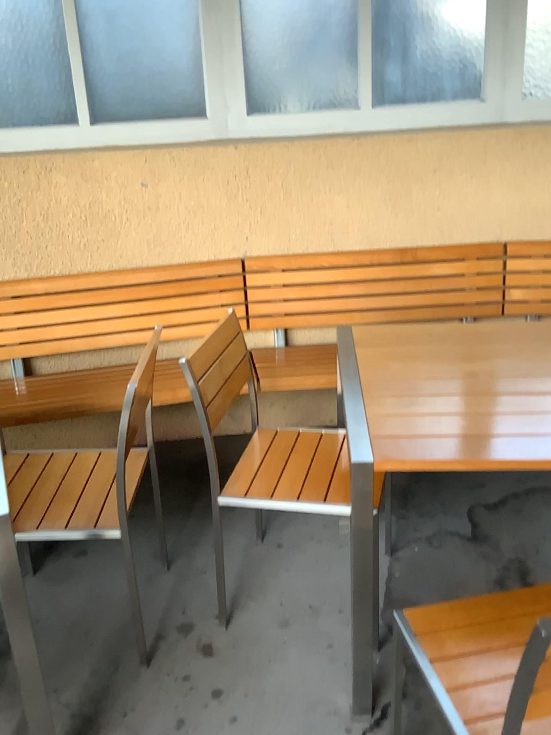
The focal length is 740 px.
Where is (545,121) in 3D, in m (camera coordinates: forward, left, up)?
(2.96, -1.10, 1.00)

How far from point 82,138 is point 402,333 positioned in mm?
1506

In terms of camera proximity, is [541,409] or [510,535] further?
[510,535]

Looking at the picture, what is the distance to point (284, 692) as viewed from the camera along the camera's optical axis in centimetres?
196

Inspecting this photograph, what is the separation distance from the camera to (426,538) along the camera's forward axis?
2.52 metres

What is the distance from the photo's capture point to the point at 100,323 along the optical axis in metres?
2.95

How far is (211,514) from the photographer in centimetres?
276

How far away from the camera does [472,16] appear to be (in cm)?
292

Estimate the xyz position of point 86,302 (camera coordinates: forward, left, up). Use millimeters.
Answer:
(2921, 752, 259)

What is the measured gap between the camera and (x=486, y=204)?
3.02m

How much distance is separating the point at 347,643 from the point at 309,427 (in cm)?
112

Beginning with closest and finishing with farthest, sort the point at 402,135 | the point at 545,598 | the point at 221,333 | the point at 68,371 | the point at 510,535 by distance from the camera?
the point at 545,598, the point at 221,333, the point at 510,535, the point at 68,371, the point at 402,135

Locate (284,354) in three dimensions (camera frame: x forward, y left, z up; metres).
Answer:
(2.81, -0.03, 0.05)

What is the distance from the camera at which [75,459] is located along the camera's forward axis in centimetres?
227

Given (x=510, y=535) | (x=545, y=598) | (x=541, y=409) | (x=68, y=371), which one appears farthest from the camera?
(x=68, y=371)

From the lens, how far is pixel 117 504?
2019 mm

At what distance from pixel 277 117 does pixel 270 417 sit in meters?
1.25

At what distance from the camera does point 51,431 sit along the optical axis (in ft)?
9.25

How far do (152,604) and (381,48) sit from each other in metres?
2.29

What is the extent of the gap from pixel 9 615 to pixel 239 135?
203 centimetres

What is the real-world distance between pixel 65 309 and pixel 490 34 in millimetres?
2011

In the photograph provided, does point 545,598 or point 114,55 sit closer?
point 545,598
